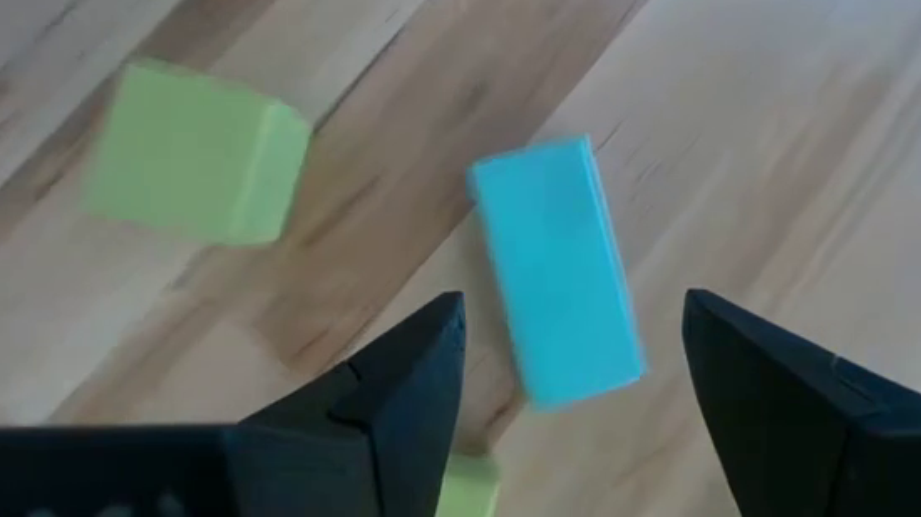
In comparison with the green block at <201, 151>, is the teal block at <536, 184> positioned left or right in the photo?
right
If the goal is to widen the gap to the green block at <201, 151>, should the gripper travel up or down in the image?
down
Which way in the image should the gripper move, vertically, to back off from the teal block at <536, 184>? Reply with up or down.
down
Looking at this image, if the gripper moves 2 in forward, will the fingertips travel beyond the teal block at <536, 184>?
yes
